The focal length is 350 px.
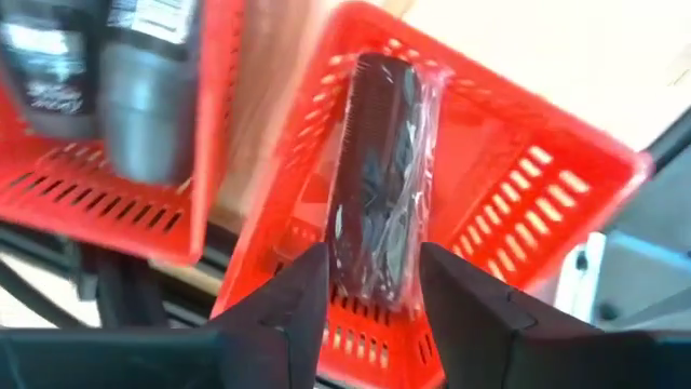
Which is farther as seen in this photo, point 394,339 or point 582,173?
point 394,339

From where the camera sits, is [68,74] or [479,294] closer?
[479,294]

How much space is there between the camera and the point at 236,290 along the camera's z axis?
0.153 meters

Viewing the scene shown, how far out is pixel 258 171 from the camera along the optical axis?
0.605 feet

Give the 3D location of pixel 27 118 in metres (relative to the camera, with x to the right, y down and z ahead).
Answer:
(-0.141, -0.035, 0.152)

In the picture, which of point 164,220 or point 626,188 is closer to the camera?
point 626,188

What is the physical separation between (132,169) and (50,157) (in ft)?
0.199

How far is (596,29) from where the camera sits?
141mm

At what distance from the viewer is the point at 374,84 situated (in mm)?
127

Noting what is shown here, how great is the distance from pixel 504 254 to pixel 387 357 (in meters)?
0.081

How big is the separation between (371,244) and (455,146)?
66mm

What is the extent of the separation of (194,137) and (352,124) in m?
0.065

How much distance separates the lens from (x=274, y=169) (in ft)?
0.414

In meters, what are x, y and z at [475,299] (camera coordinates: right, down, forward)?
(0.026, 0.020, 0.070)

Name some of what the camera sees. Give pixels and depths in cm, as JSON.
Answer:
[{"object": "red basket", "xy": [540, 172], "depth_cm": 15.1}]

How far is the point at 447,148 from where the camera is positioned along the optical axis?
0.550 feet

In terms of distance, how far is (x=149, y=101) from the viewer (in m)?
0.129

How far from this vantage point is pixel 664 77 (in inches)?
5.80
